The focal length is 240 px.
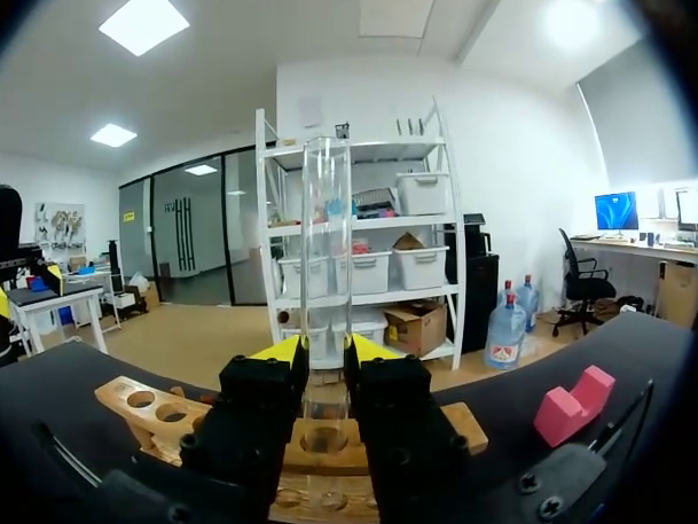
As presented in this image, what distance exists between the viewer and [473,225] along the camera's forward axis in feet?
5.421

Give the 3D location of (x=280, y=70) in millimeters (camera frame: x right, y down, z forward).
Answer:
(-591, -1713, 1604)

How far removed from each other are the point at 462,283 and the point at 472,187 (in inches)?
35.38

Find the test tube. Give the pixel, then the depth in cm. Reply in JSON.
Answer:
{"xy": [324, 245], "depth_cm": 9.6}

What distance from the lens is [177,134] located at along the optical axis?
2626 millimetres

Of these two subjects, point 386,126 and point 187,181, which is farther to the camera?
point 187,181

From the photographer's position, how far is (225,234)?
10.266 ft

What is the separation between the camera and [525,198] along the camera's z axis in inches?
66.50

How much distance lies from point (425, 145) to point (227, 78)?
2.112 m

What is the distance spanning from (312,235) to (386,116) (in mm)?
1980

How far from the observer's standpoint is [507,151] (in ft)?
5.400

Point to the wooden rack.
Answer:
[144,409]

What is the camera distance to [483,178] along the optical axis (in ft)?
5.616

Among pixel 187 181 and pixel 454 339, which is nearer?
pixel 454 339

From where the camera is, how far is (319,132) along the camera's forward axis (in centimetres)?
168.6

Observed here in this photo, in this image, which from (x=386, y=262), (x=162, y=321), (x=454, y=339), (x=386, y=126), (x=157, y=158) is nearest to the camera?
(x=386, y=262)

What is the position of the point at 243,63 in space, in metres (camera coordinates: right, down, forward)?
(-0.969, -1.871, 1.548)

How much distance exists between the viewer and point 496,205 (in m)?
1.732

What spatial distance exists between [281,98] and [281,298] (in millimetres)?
1622
